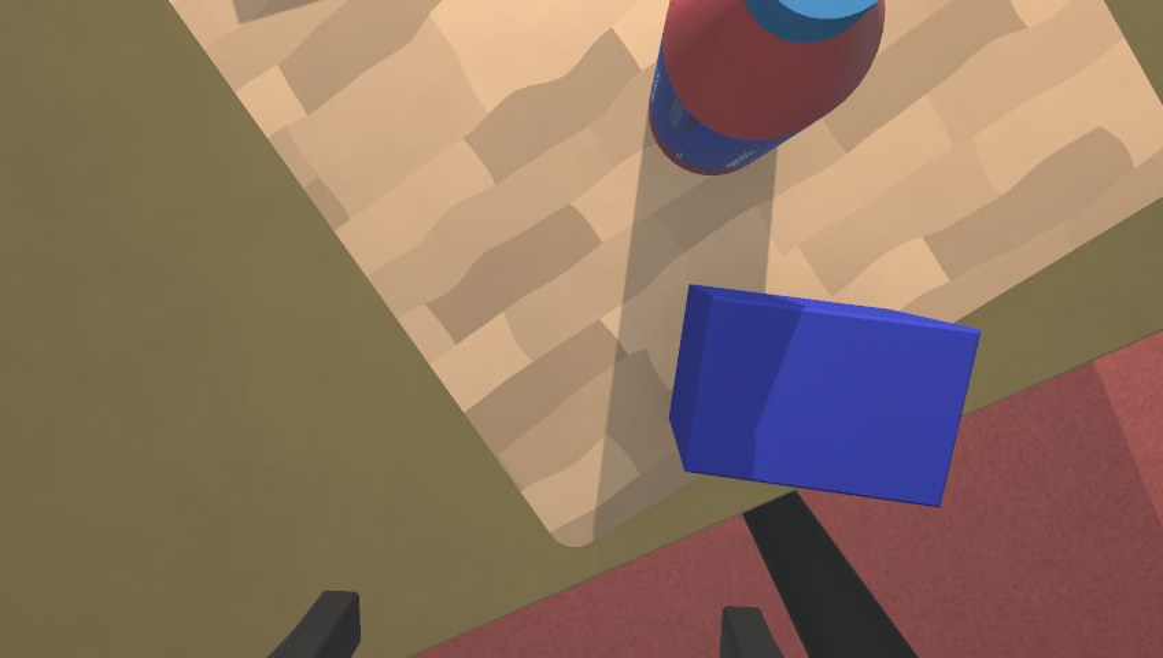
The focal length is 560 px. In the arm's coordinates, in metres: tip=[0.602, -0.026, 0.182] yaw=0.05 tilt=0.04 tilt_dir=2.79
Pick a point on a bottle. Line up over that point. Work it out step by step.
Bottle: pixel (754, 74)
Spot straight below the gripper: (580, 426)
Gap right in the image ≈ 0.045 m
Gap up in the image ≈ 0.125 m
Image right, in the arm's axes = (cos(yaw), sin(yaw)) = (cos(0.05), sin(0.05)) = (0.999, 0.050)
Image up, in the arm's axes = (-sin(yaw), cos(yaw)) = (-0.050, 0.999)
Move = gap right × image right + gap up × image up = 0.045 × (0.999, 0.050) + 0.125 × (-0.050, 0.999) = (0.039, 0.127) m
Goal = tip + move = (0.602, -0.026) + (0.039, 0.127) = (0.641, 0.101) m
Length of the move = √(0.039² + 0.127²) = 0.133 m
Lined up to begin with (within 0.02 m)? 0.133 ≥ 0.02, so no
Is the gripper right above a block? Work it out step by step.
Block: pixel (819, 394)
Spot straight below the gripper: (580, 426)
Gap right in the image ≈ 0.083 m
Gap up in the image ≈ 0.036 m
Image right, in the arm's axes = (cos(yaw), sin(yaw)) = (cos(0.05), sin(0.05)) = (0.999, 0.050)
Image up, in the arm's axes = (-sin(yaw), cos(yaw)) = (-0.050, 0.999)
Move = gap right × image right + gap up × image up = 0.083 × (0.999, 0.050) + 0.036 × (-0.050, 0.999) = (0.081, 0.040) m
Goal = tip + move = (0.602, -0.026) + (0.081, 0.040) = (0.683, 0.014) m
Length of the move = √(0.081² + 0.040²) = 0.090 m
Lined up (within 0.02 m)? 0.090 ≥ 0.02, so no
